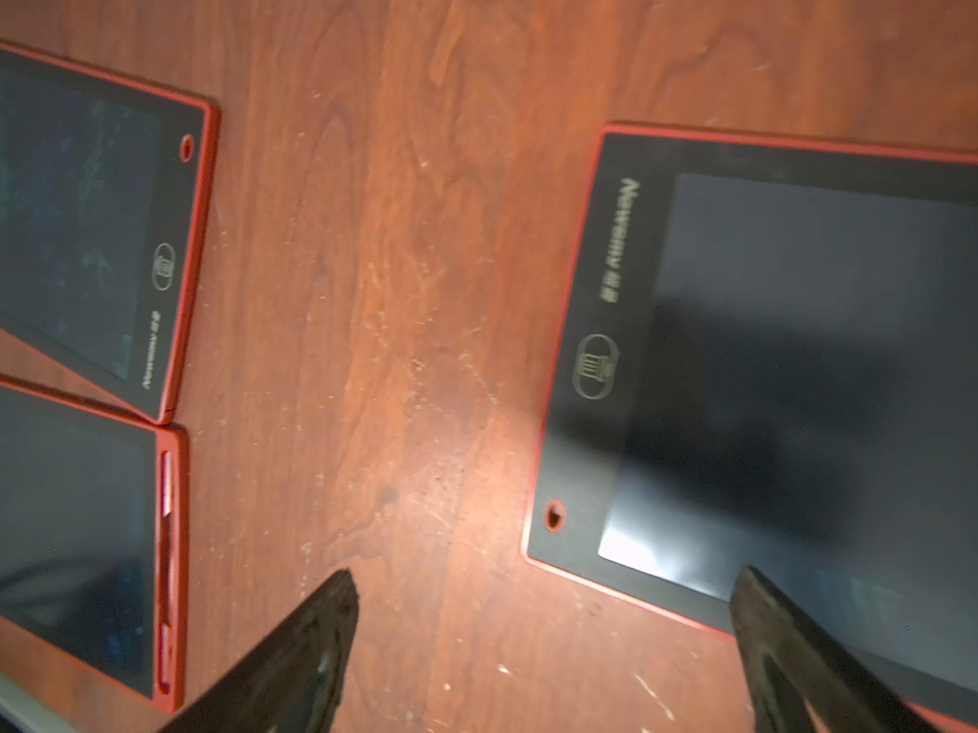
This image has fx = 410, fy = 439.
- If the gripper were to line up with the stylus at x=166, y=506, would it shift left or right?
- Left.
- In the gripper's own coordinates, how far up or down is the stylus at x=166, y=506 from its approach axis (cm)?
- Down: 5.9 centimetres.
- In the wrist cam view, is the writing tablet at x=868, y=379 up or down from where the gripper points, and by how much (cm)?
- Up: 3.2 centimetres.
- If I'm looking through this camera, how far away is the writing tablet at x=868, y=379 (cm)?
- 11.7 centimetres.
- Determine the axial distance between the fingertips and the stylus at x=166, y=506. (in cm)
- 8.5 centimetres.
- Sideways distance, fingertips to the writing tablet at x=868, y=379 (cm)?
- Right: 9.0 centimetres.
